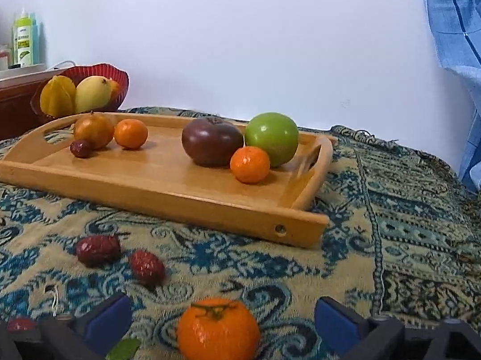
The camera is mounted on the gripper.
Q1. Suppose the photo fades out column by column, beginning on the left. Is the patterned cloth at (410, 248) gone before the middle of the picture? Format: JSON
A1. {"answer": "no"}

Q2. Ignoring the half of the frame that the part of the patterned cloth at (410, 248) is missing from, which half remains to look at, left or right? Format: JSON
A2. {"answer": "right"}

